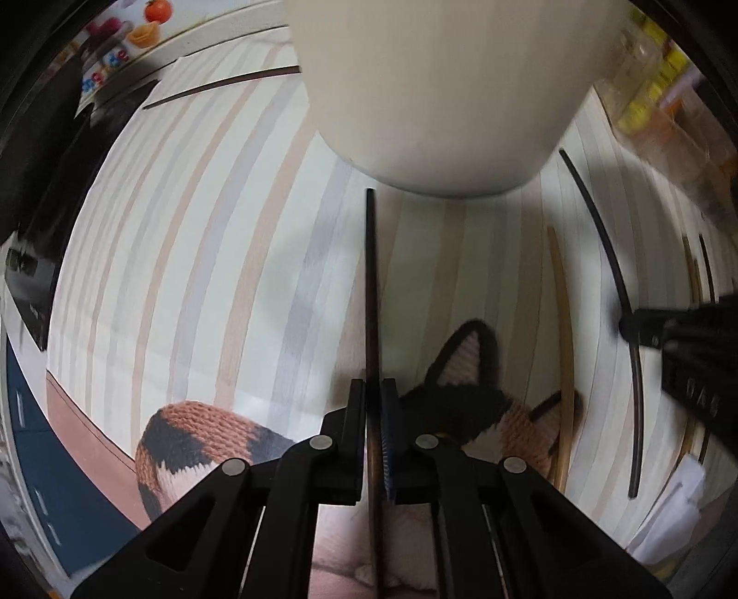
the spot at pixel [255, 231] observed depth = 15.0 centimetres
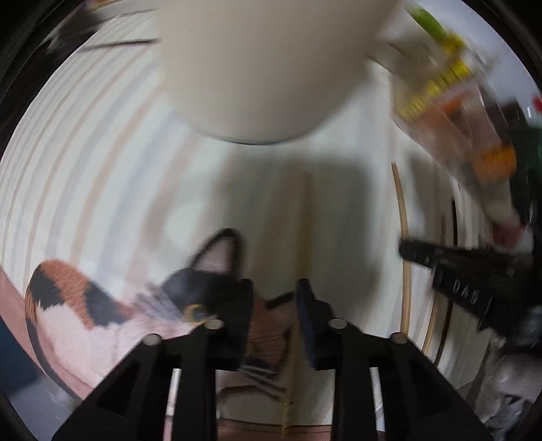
the spot at pixel [367, 220] observed depth = 19.8 centimetres
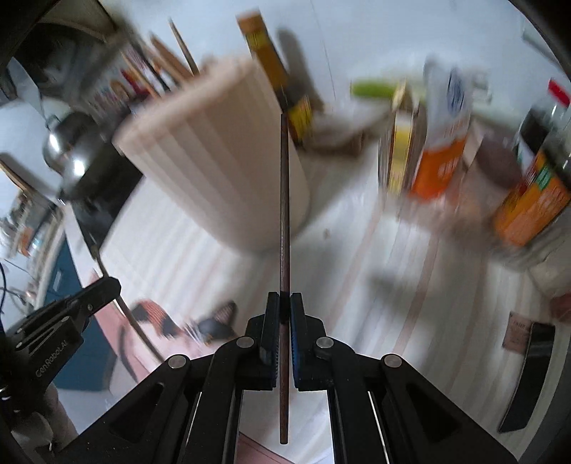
the spot at pixel [165, 262] observed depth = 32.1 centimetres
